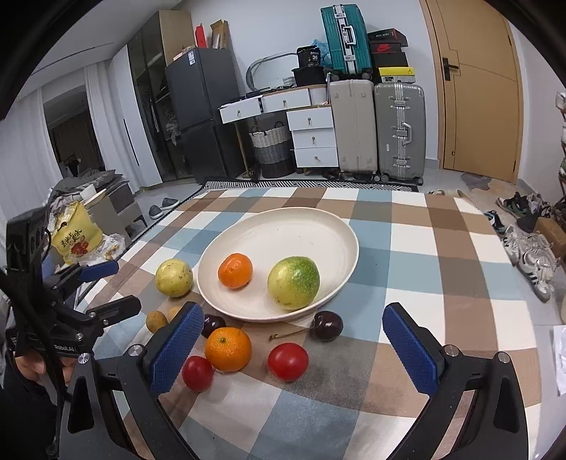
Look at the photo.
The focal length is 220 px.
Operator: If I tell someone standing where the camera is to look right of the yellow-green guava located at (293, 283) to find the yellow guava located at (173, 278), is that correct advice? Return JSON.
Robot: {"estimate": "no"}
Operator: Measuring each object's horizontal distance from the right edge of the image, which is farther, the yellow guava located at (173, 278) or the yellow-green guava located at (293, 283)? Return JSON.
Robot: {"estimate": "the yellow guava"}
